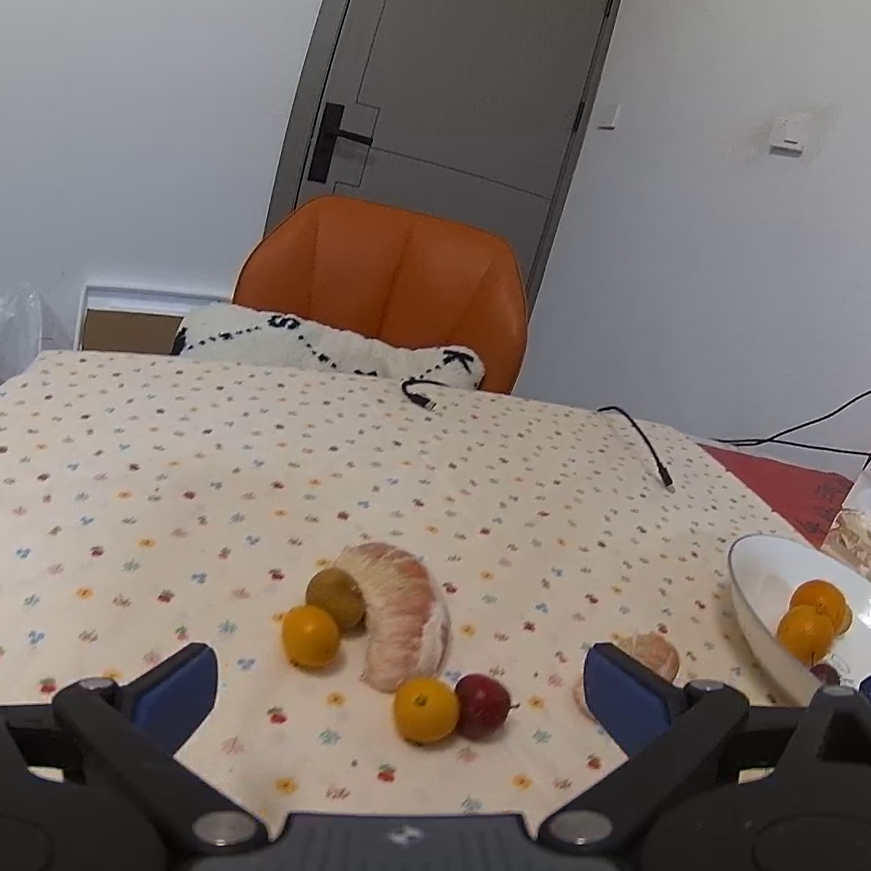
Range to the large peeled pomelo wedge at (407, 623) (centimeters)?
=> Roughly 26 centimeters from the viewpoint.
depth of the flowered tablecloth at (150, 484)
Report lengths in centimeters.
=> I'd say 33 centimeters.
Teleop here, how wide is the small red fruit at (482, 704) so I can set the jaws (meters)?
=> Looks like 0.02 meters.
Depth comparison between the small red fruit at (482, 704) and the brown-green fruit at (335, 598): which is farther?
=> The brown-green fruit, I'd say.
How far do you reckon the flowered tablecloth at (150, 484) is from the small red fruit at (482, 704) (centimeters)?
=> 23 centimeters or so.
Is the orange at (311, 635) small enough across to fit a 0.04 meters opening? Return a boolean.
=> true
